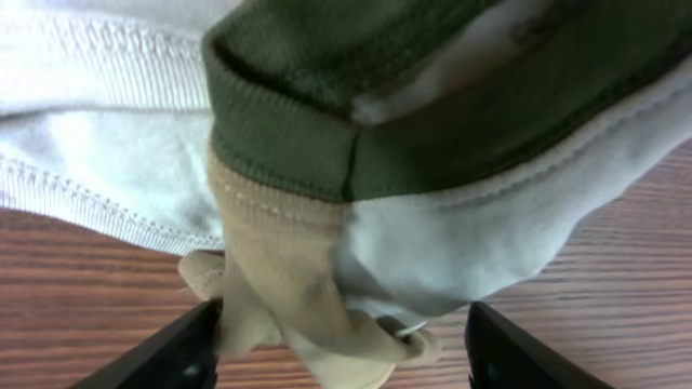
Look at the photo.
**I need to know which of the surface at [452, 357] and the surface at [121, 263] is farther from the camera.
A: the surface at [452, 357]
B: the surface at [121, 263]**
A

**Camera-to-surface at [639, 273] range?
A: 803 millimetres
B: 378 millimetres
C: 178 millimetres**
C

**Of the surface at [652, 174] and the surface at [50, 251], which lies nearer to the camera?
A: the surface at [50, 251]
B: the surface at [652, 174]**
A

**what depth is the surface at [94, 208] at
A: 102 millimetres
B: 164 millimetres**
A

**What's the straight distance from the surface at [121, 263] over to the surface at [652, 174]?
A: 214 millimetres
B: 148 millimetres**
A

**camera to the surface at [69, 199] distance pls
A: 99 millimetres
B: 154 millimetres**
A

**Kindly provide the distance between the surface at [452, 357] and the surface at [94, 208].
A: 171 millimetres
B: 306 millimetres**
A

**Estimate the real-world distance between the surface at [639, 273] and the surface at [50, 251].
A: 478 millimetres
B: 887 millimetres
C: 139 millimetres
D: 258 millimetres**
D

